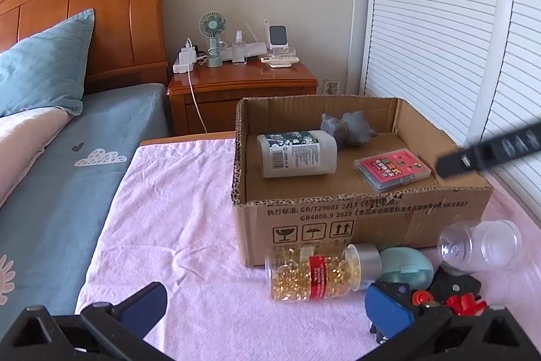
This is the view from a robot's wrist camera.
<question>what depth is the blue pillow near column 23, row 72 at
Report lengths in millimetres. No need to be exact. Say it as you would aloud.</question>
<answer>six hundred sixty-one millimetres</answer>
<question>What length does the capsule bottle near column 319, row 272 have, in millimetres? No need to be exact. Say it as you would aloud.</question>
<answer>ninety-three millimetres</answer>
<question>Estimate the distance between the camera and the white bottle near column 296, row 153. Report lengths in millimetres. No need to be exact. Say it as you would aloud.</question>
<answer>three hundred twenty-one millimetres</answer>
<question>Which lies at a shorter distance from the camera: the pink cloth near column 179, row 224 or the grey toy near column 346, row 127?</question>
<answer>the pink cloth</answer>
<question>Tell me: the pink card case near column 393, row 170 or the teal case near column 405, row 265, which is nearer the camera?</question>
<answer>the teal case</answer>
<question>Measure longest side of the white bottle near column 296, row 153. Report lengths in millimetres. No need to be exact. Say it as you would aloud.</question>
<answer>eighty-three millimetres</answer>
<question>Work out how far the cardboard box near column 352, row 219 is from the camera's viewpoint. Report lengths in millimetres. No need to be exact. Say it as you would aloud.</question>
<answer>two hundred forty-four millimetres</answer>
